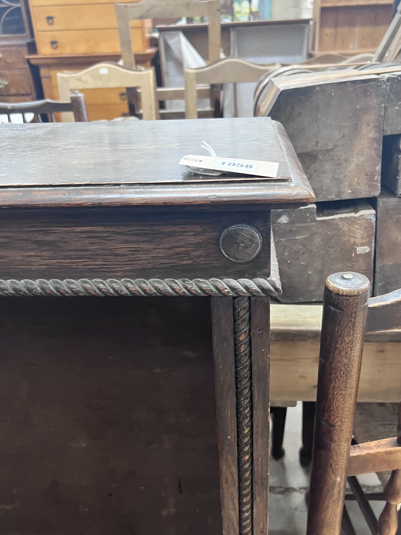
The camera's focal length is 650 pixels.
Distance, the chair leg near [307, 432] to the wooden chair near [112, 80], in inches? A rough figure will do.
59 in

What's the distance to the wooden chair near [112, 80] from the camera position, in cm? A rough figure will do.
250 cm

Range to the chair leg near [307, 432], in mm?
1784 mm

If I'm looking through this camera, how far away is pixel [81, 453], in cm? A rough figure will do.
123 cm

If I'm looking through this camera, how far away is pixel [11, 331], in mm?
1152 mm

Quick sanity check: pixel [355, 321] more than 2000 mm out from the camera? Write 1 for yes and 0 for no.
0

